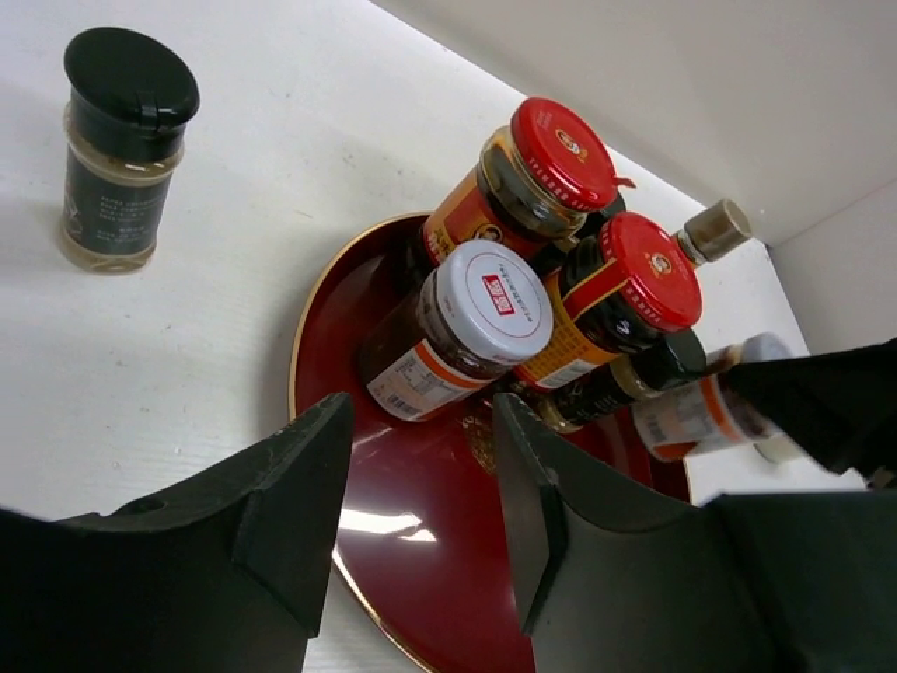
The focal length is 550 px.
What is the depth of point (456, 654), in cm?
26.5
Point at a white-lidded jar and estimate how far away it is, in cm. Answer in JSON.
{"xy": [478, 318], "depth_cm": 23.5}
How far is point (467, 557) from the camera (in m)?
0.293
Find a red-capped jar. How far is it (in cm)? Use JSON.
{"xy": [624, 290], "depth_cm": 24.8}
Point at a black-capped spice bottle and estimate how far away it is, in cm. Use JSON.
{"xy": [135, 94], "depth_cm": 18.0}
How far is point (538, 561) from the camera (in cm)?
8.6
